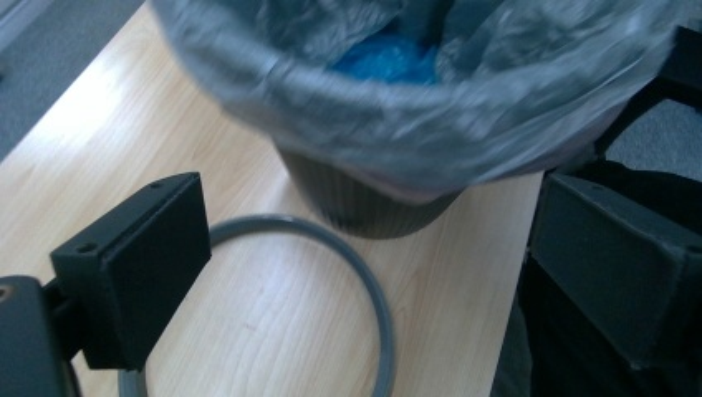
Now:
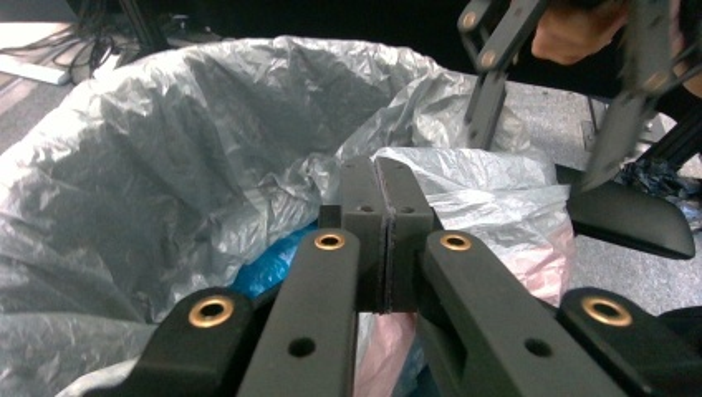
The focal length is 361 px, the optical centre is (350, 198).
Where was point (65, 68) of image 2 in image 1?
out of view
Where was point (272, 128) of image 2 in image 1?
out of view
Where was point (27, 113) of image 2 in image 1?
out of view
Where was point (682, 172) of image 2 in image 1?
out of view
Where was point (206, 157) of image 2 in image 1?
out of view
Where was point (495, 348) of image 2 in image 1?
on the gripper
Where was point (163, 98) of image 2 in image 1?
out of view
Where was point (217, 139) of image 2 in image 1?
out of view
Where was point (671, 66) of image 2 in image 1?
out of view
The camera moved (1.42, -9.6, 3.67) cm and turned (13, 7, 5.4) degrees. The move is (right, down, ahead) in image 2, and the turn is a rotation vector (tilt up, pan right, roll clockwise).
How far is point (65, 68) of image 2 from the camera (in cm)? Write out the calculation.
In image 1: out of view, so can't triangulate
Depth ~ 160.4 cm
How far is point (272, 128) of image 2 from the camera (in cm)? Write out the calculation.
In image 1: out of view, so can't triangulate
Depth ~ 27.2 cm
